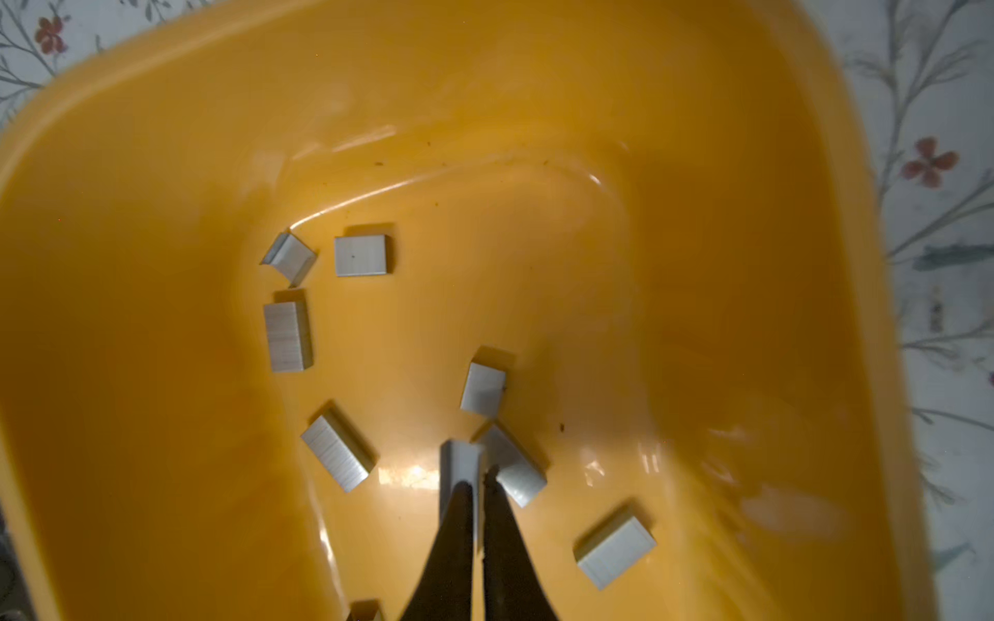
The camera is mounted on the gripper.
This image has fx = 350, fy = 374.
On the wrist cam picture, the staples @ (360, 255) are away from where the fingers aim, vertically, by 4.8 cm up.
On the wrist cam picture, the yellow tray @ (161, 161) is away from where the fingers aim, vertically, by 7.8 cm up.
Distance from the claw tips to the pinched strip @ (458, 462) is estimated at 3.1 cm.
The forward distance from the fingertips along the gripper's pointing direction to the staples @ (360, 255) is 5.1 cm.
